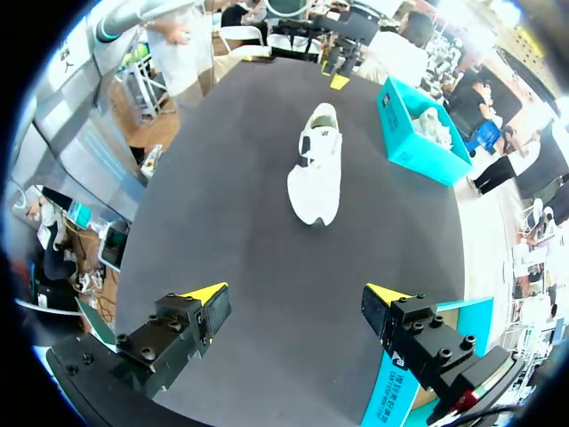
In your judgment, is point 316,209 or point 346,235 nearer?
point 316,209

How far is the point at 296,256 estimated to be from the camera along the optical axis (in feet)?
1.21

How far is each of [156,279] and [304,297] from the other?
1.055 feet

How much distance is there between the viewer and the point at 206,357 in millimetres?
268

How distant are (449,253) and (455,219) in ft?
0.47

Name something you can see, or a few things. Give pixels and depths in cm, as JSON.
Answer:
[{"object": "sneaker", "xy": [317, 164], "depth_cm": 35.8}]

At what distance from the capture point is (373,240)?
40.5 centimetres

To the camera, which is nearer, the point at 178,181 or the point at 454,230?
the point at 178,181

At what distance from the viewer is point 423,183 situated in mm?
499

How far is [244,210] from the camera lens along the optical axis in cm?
38.8

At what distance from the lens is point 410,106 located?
601mm

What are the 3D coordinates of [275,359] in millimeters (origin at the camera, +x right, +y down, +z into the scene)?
(-43, 276, 290)

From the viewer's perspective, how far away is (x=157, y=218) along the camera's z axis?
1.147 ft

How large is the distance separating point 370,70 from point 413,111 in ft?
1.80

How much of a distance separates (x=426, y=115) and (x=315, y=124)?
1.685 ft

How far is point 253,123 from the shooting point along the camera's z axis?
48.1 cm

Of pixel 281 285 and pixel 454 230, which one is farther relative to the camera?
pixel 454 230

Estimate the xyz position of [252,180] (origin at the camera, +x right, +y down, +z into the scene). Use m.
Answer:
(-0.103, -0.089, 0.415)
